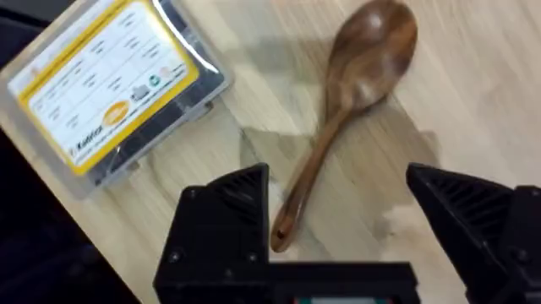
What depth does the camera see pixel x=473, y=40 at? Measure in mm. Its depth is about 277 millimeters.
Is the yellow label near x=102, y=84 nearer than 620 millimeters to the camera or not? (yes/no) Yes
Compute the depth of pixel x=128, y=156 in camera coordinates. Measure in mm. Somewhere near 294 millimeters.
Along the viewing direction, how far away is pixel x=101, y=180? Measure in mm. It's roughly 302 millimeters from the lens.
